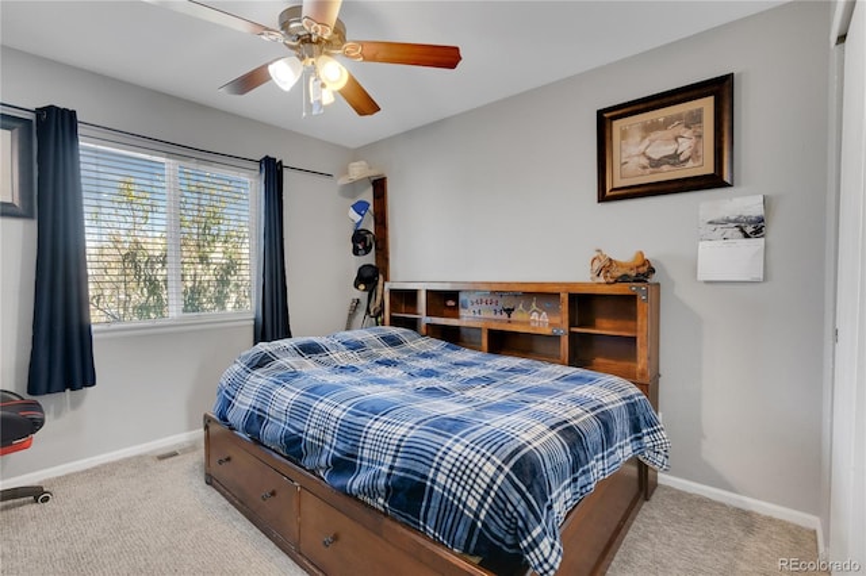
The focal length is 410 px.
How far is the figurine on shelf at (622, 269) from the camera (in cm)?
241.9
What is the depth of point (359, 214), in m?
4.121
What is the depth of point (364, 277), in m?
4.047
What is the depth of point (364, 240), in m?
4.070
